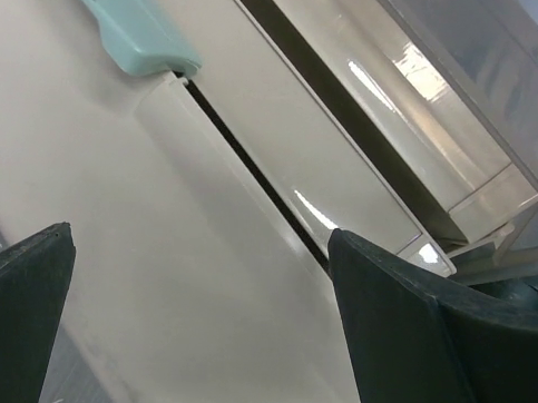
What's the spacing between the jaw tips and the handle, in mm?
Approximately 75 mm.
